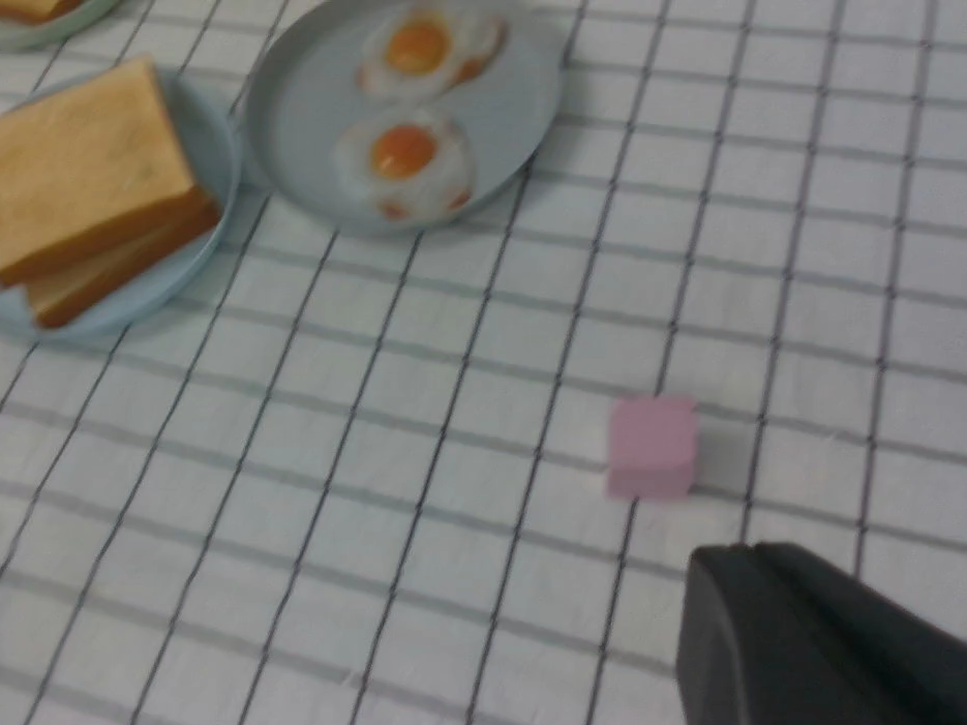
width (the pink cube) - 3.6 cm
